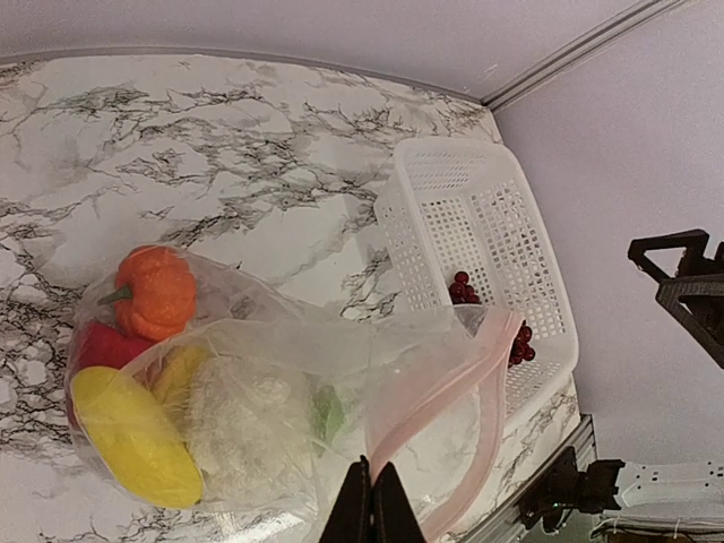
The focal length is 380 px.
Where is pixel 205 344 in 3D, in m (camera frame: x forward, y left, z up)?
(0.267, 0.123, -0.049)

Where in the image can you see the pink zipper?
(455, 385)

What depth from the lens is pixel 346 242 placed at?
1.475 feet

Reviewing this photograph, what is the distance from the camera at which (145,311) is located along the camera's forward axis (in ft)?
0.812

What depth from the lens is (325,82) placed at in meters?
0.494

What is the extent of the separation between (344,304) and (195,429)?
0.765 feet

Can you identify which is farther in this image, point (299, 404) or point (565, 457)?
point (565, 457)

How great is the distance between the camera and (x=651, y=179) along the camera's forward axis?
54.8 cm

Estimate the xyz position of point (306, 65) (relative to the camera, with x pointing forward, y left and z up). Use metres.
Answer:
(0.483, 0.090, 0.305)

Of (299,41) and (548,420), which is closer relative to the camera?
(299,41)

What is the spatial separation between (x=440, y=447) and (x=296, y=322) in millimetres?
245

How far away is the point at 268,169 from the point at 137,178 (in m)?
0.148

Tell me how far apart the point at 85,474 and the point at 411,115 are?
2.084 feet

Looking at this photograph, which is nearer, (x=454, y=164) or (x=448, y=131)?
(x=454, y=164)

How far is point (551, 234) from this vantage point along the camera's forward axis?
73.3cm

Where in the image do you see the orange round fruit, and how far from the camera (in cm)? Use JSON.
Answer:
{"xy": [153, 292], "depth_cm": 25.1}

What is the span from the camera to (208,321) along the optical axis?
11.59 inches

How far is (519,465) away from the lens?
1.770 ft

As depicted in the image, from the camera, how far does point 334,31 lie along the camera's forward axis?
45.8cm
